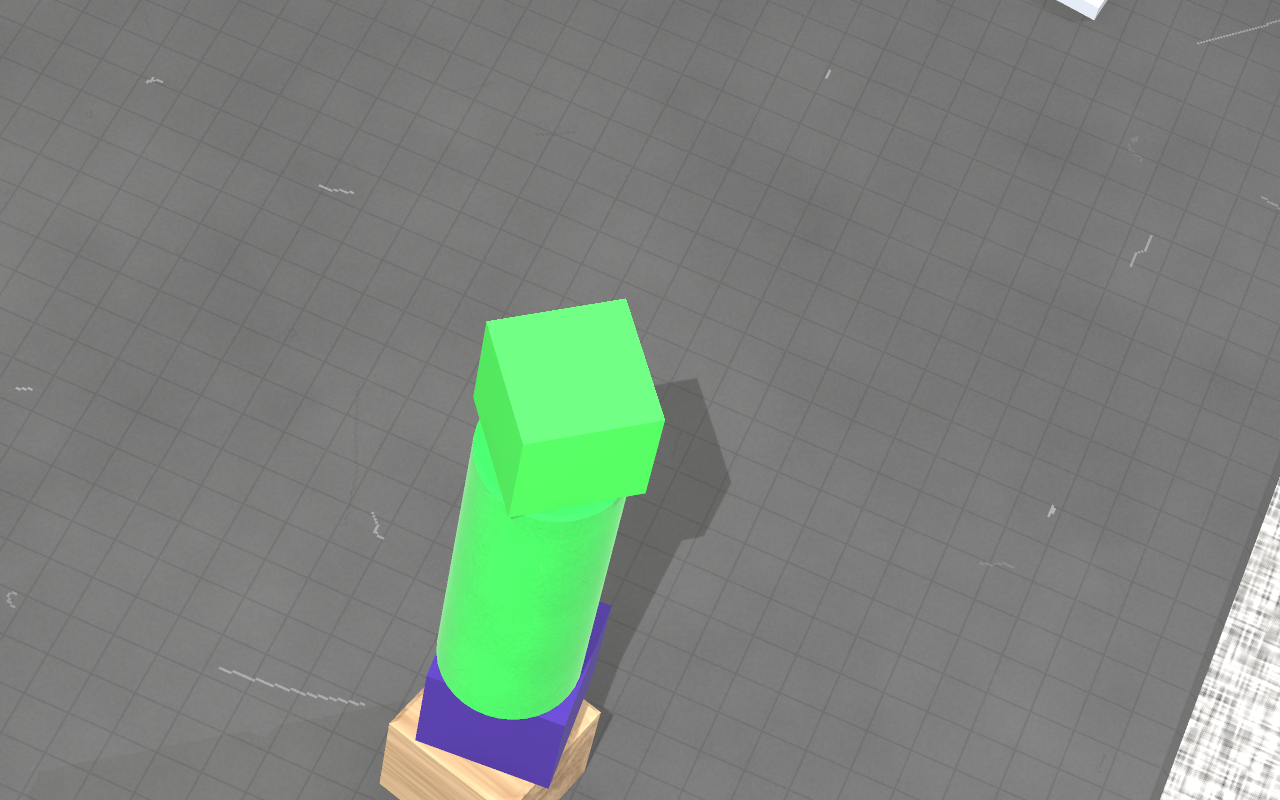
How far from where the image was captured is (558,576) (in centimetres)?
62.9

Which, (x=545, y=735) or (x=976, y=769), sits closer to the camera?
(x=545, y=735)

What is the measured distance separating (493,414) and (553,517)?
0.021 m

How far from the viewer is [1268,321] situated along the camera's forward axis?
0.827m

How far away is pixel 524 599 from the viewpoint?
63.6 centimetres

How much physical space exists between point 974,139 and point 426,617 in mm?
190

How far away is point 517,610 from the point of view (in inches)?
25.21

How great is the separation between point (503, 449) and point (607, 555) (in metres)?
0.042

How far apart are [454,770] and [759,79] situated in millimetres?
218

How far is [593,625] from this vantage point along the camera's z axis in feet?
2.272

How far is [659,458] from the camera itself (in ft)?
2.575

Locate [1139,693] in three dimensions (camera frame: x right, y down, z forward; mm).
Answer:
(111, 65, 770)

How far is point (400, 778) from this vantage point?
724 mm

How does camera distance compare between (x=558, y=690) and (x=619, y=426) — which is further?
(x=558, y=690)

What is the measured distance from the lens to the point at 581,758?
0.729 m

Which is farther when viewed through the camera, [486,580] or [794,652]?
[794,652]

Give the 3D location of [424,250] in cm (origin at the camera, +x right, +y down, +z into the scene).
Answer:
(-5.0, -3.5, 80.6)

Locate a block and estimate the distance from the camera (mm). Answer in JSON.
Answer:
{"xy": [567, 407], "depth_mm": 594}
